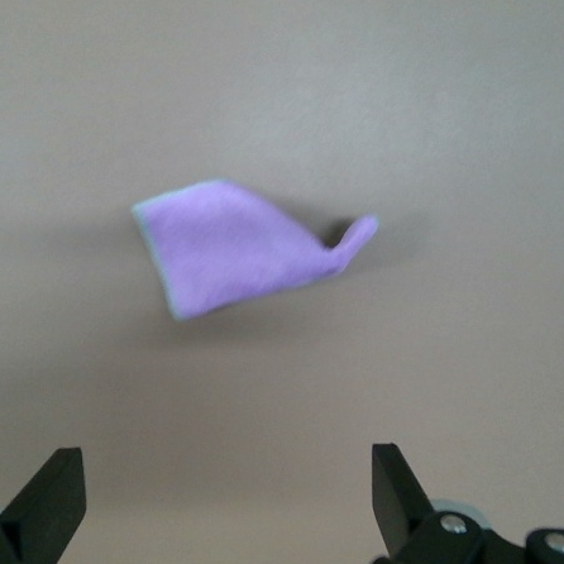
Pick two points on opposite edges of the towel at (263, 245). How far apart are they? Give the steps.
Actual size ~ 9.9 cm
Edge pixels: (247, 189), (277, 291)
Apparent size = sqrt((277 - 247)**2 + (291 - 189)**2) = 106 px
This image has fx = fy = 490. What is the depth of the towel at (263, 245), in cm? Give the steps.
Depth = focal length * actual size / apparent size = 490 * 9.9 / 106 = 45.8 cm
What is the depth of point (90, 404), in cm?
51.0
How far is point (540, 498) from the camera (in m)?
0.517
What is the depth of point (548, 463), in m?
0.509
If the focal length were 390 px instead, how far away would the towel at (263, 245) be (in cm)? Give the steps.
Depth = focal length * actual size / apparent size = 390 * 9.9 / 106 = 36.4 cm
